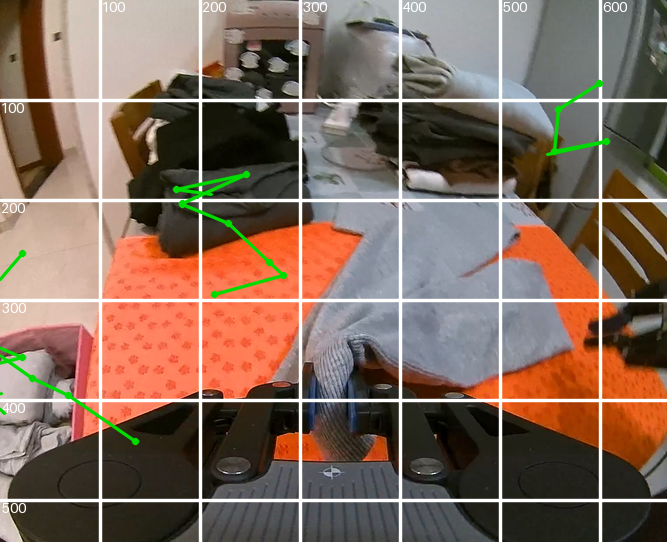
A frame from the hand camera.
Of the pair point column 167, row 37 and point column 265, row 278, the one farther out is point column 167, row 37.
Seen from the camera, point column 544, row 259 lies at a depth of 19.8 inches.
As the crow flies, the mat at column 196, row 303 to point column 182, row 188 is 5.9 inches.
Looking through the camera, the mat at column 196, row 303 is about 13.9 inches away.
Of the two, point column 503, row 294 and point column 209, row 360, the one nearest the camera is point column 209, row 360.
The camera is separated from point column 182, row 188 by 15.0 inches.
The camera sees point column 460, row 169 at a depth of 22.2 inches.
